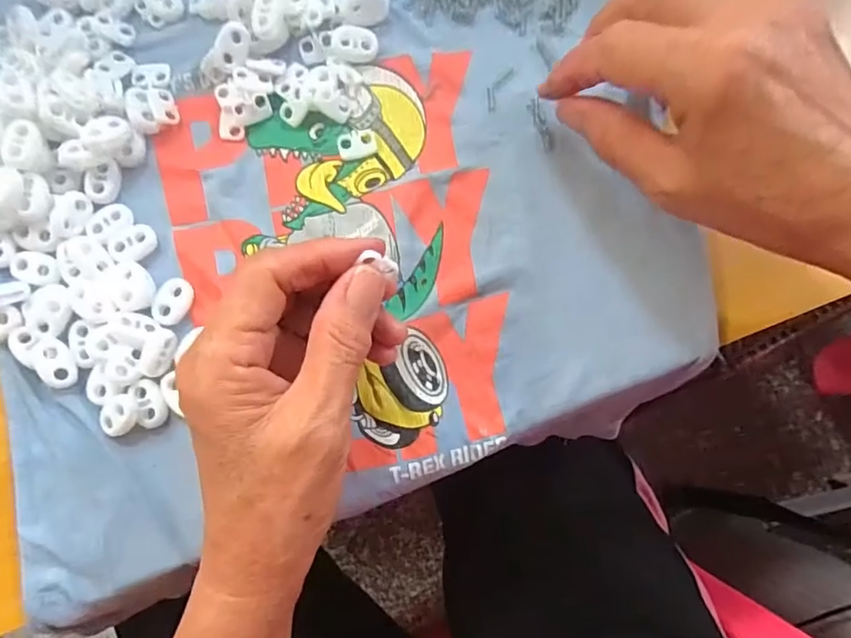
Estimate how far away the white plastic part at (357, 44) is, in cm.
27.3
